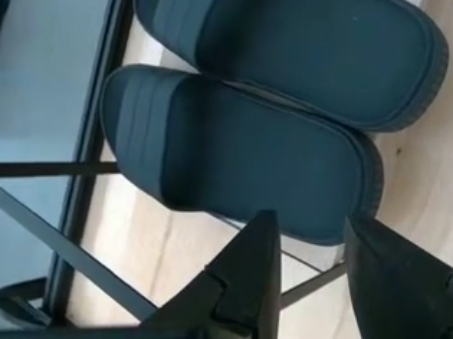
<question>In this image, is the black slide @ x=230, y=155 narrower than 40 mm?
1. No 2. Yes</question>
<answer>1</answer>
